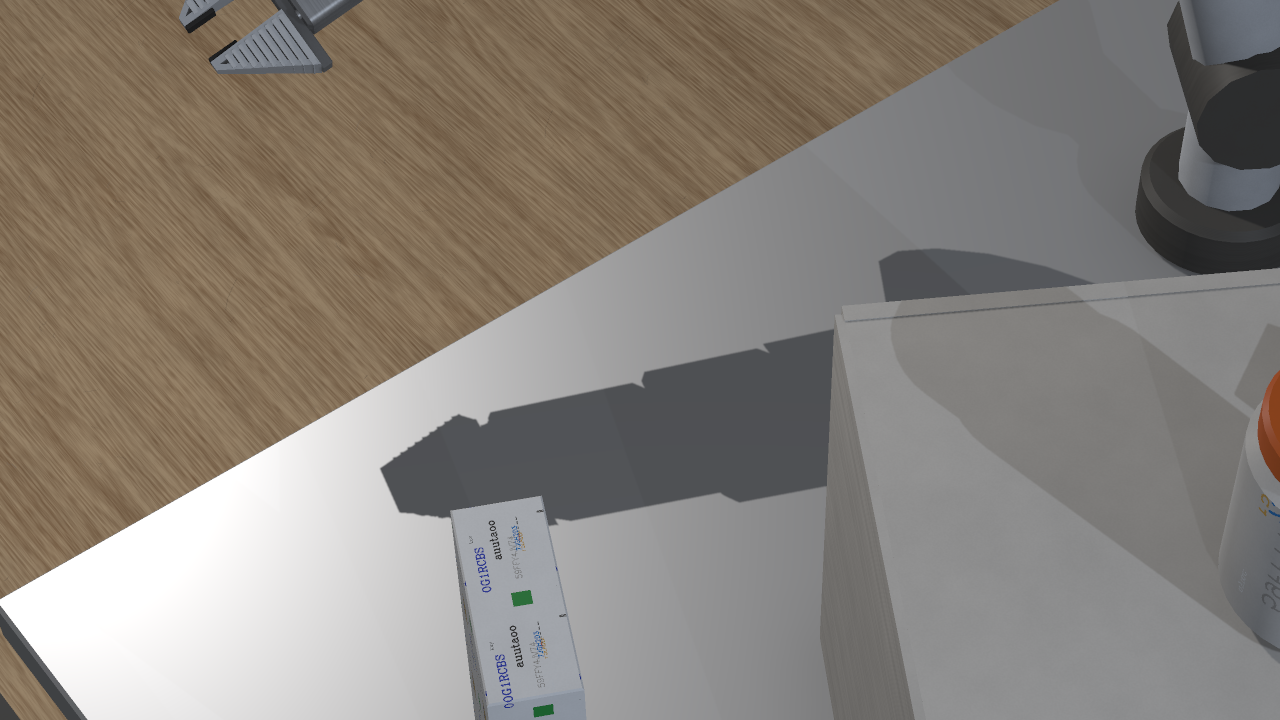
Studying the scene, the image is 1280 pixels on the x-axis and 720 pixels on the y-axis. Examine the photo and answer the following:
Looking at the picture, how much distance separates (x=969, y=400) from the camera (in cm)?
108.2

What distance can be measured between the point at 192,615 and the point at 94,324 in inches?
45.04

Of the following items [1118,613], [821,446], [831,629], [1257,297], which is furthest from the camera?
[821,446]

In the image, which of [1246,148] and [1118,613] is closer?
[1118,613]

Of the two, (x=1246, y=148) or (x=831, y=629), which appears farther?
(x=1246, y=148)

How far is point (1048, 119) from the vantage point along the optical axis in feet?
4.984

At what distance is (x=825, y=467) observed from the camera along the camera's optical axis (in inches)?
53.27

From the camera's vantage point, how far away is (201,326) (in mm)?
2396

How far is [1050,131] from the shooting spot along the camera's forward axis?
1.513 m

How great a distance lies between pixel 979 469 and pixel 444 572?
349 millimetres

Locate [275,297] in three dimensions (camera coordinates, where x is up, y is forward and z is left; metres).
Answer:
(0.056, 2.418, 0.328)

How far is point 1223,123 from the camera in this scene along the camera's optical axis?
4.443ft

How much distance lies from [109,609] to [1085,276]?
539mm

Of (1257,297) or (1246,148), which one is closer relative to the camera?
(1257,297)

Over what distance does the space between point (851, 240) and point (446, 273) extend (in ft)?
3.335

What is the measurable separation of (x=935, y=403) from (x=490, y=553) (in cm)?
19.2

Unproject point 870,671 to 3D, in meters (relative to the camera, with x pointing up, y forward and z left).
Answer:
(-0.127, 1.099, -0.094)

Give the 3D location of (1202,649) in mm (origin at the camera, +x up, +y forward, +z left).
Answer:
(-107, 998, -209)

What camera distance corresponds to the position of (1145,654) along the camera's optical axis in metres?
0.997

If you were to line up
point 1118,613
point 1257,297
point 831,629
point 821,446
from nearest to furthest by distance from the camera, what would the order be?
point 1118,613 < point 1257,297 < point 831,629 < point 821,446

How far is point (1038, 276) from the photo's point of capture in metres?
1.438

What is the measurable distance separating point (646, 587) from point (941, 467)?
280 mm

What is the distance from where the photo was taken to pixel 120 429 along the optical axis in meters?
2.317
